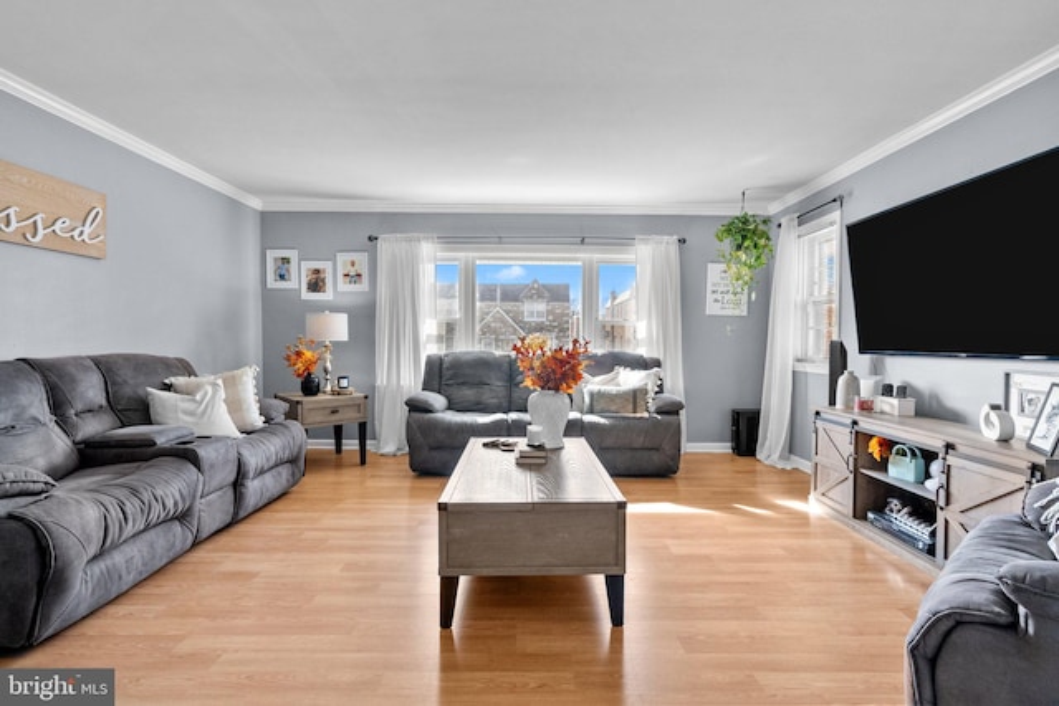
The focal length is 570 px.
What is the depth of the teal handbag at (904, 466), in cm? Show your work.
Edge pixels: (906, 444), (906, 482)
Real size ≈ 20.7 cm
Size in the image = 482 - 444 = 38 px
Distance = focal length × real size / size in the image = 570 × 20.7 / 38 = 310.5 cm
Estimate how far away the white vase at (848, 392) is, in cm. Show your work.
Edge pixels: (849, 369), (845, 410)
Real size ≈ 26.9 cm
Size in the image = √((849 - 845)² + (410 - 369)²) = 41 px
Distance = focal length × real size / size in the image = 570 × 26.9 / 41 = 374.0 cm
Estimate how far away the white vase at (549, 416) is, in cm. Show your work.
Edge pixels: (549, 390), (549, 449)
Real size ≈ 32.6 cm
Size in the image = 449 - 390 = 59 px
Distance = focal length × real size / size in the image = 570 × 32.6 / 59 = 314.9 cm
